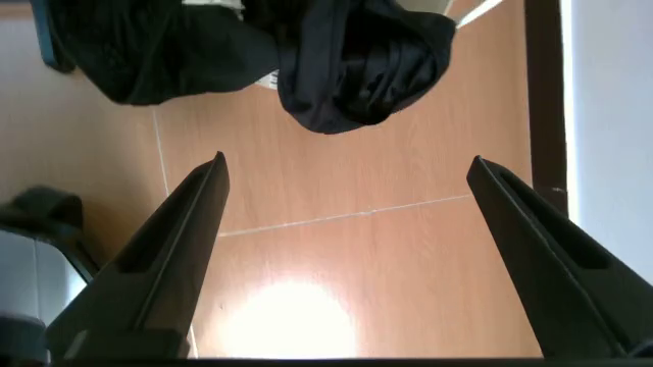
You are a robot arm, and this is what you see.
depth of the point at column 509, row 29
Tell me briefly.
It's roughly 29.9 inches from the lens.
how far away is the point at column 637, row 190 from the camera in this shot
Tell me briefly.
Roughly 24.2 inches.
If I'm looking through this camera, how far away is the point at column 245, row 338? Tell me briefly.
It's roughly 27.1 inches from the lens.
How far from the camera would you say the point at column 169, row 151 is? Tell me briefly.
Its depth is about 25.3 inches.
